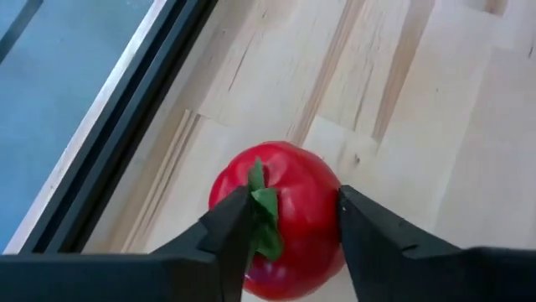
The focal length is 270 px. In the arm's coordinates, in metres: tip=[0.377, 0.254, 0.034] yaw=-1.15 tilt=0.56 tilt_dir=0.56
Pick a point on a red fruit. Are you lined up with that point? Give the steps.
Red fruit: at (281, 279)
Going straight down, the gripper lands at: (294, 200)
Error right in the picture ≈ -0.005 m
Error up in the picture ≈ -0.028 m
Picture right, in the arm's axes = (cos(yaw), sin(yaw)) = (cos(-1.15), sin(-1.15)) = (0.408, -0.913)
Picture up, in the arm's axes = (-sin(yaw), cos(yaw)) = (0.913, 0.408)
Move = error right × picture right + error up × picture up = -0.005 × (0.408, -0.913) + (-0.028) × (0.913, 0.408) = (-0.028, -0.007) m
Goal = tip + move = (0.377, 0.254) + (-0.028, -0.007) = (0.349, 0.247) m
Distance to move = √((-0.028)² + (-0.007)²) = 0.029 m
Lined up (within 0.02 m)? 0.029 ≥ 0.02, so no
